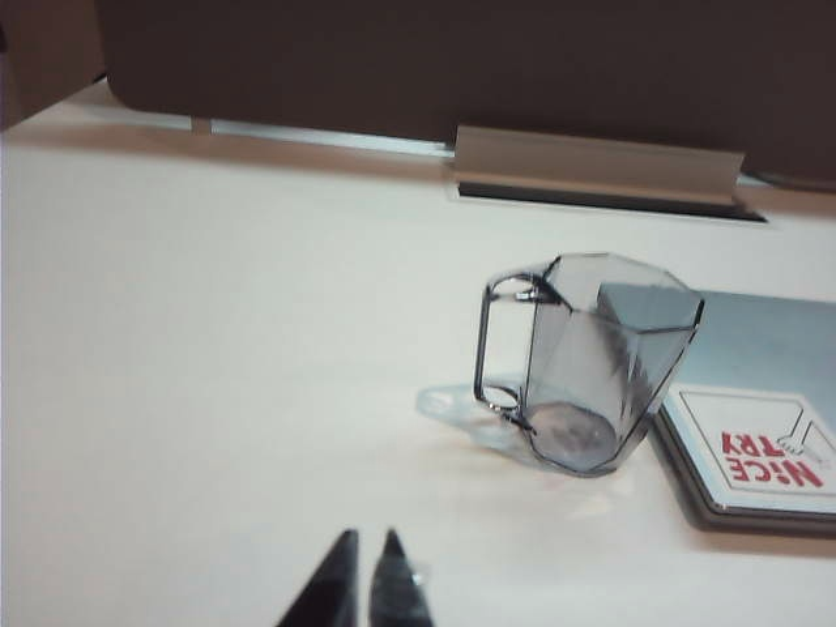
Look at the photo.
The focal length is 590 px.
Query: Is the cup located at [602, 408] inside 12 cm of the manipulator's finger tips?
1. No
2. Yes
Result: 1.
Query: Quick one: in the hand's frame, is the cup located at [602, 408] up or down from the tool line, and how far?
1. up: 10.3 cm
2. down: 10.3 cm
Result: 2.
